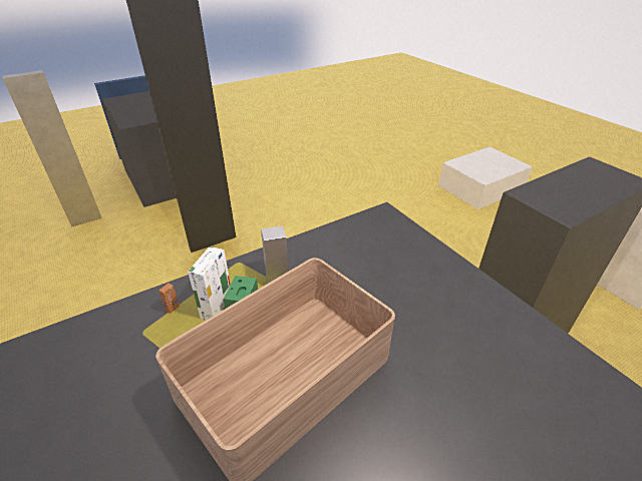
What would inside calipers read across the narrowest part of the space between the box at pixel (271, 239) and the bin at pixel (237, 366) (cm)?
7.0
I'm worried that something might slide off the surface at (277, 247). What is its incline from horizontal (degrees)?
90
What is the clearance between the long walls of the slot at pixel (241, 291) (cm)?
1.8
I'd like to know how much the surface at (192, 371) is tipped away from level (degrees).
89
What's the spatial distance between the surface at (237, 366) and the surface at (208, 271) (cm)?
20.1
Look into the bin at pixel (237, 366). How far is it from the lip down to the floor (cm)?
12.3
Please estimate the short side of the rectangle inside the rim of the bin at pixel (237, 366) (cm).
22.4
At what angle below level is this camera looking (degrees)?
38
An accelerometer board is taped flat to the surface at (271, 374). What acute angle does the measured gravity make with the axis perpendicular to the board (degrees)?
0
